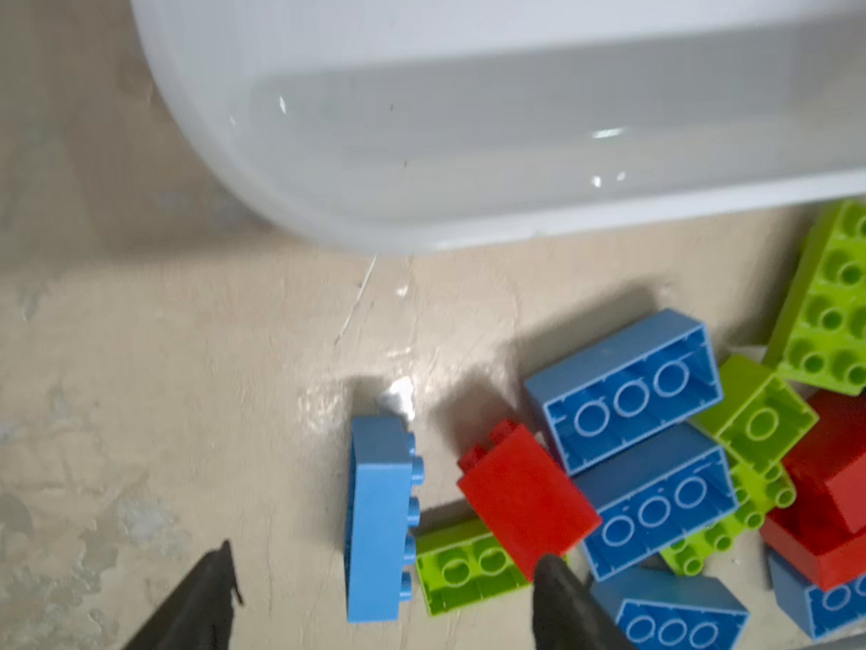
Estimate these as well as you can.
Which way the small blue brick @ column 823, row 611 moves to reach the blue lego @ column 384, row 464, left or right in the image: left.
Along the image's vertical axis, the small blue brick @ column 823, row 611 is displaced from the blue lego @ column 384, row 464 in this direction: down.
